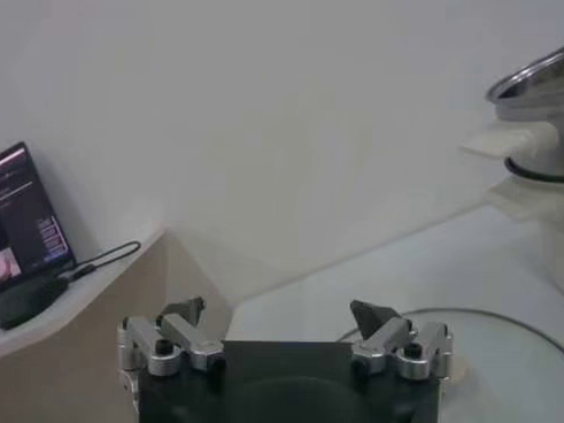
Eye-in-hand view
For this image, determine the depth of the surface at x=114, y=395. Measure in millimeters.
838 mm

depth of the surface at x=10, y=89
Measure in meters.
0.685 m

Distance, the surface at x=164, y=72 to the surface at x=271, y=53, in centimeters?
19.0 cm

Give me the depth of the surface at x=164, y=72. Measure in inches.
25.6 in

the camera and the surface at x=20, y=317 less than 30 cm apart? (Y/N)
N

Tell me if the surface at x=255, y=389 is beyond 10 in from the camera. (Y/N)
N

